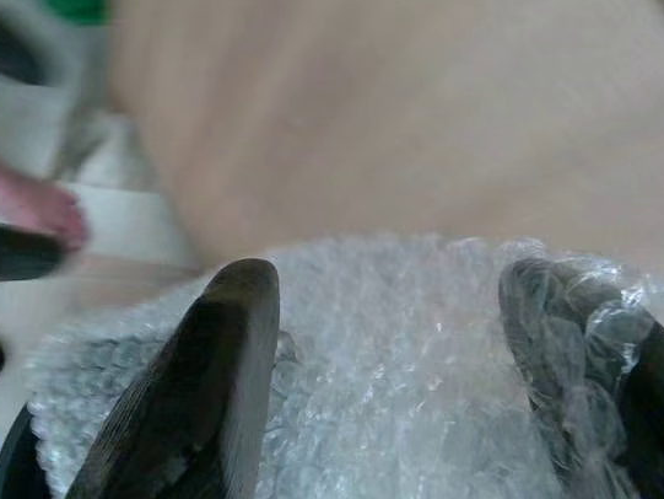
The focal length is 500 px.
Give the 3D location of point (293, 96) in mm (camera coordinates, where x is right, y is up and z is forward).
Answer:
(-28, 113, 363)

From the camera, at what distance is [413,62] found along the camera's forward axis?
0.859 feet

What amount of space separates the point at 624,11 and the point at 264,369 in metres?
0.180

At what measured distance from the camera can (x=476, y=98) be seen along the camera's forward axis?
24.3cm

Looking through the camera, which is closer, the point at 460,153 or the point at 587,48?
the point at 587,48

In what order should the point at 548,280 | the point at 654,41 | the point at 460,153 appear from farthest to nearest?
the point at 460,153 > the point at 654,41 > the point at 548,280

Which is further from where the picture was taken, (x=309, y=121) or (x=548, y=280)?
(x=309, y=121)

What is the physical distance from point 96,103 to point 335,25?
620mm

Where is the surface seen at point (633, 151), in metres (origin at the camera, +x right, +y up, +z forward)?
(0.120, 0.039, 0.199)

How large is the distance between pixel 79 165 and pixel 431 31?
2.142ft

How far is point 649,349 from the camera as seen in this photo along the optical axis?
6.8 centimetres

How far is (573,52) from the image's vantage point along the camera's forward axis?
7.77 inches

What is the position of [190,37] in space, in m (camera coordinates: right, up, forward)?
(-0.129, 0.193, 0.444)

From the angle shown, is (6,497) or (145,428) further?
(6,497)

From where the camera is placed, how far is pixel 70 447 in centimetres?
20.4

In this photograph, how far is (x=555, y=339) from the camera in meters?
0.079

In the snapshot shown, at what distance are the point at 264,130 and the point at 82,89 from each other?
516 mm

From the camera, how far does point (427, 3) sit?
0.779ft

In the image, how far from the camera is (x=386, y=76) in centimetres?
28.3

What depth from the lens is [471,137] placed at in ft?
0.840

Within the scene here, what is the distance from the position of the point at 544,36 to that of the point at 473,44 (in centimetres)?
3.5

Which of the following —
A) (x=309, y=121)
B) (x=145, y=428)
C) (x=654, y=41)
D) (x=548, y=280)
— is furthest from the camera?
(x=309, y=121)
